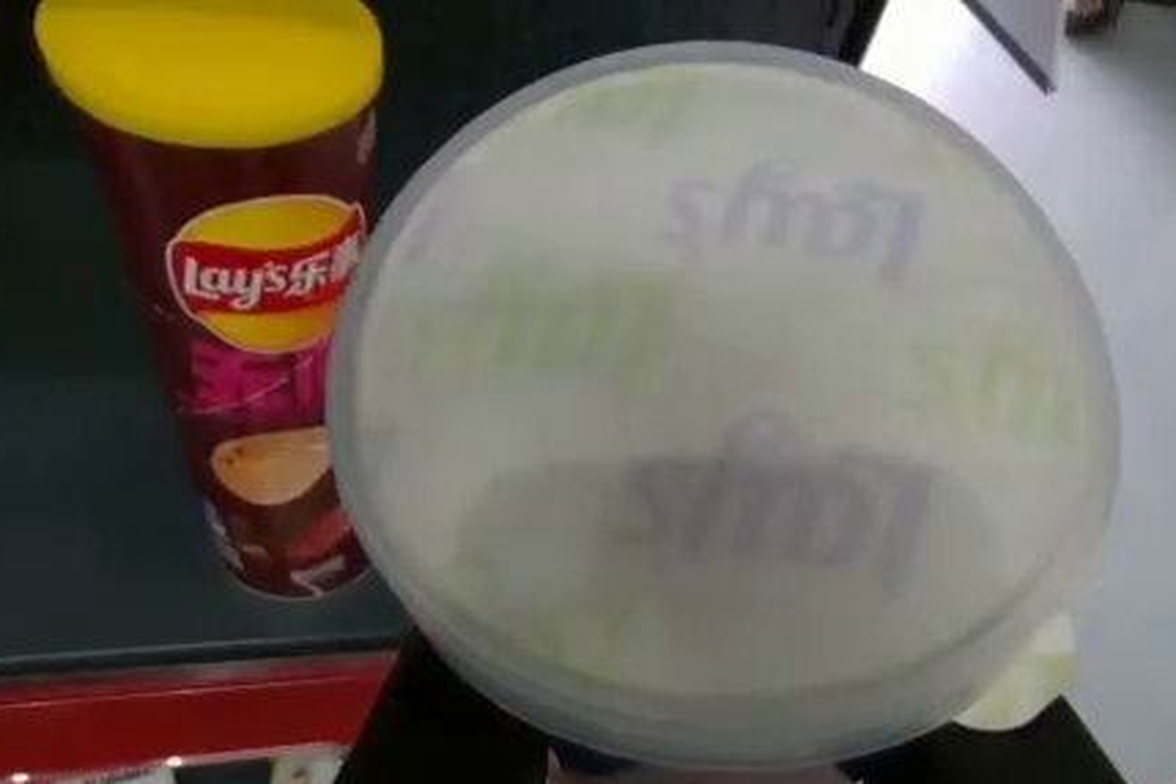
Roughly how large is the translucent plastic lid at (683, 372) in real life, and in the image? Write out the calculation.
Actual size: about 6.6 cm
Opposite edges: (453, 142), (990, 679)
Apparent size = sqrt((990 - 453)^2 + (679 - 142)^2) = 759 px
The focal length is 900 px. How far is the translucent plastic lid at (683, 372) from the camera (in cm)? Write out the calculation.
Depth = focal length * actual size / apparent size = 900 * 6.6 / 759 = 7.8 cm
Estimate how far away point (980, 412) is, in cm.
7.2
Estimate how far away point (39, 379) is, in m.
0.387
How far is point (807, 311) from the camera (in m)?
0.075
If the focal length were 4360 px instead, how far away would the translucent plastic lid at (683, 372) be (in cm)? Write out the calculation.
Depth = focal length * actual size / apparent size = 4360 * 6.6 / 759 = 37.9 cm
